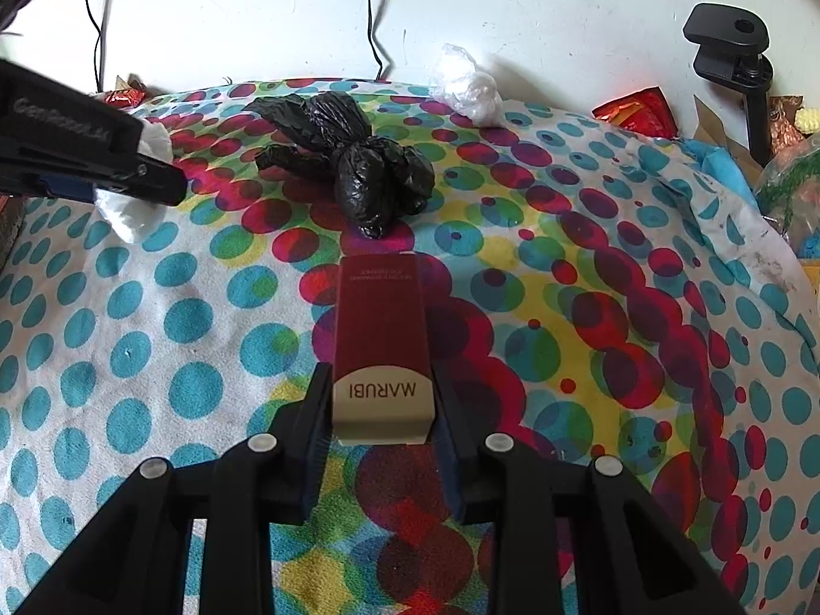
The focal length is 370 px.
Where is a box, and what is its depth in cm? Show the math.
Position in the image: (383, 392)
Endpoints: (334, 349), (427, 349)
Size in pixels = 427 - 334 = 93 px
True size ~ 2.7 cm
Distance = focal length * true size / size in pixels = 370 * 2.7 / 93 = 10.7 cm
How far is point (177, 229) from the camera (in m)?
0.188
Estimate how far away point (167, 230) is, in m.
0.189
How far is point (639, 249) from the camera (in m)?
0.170
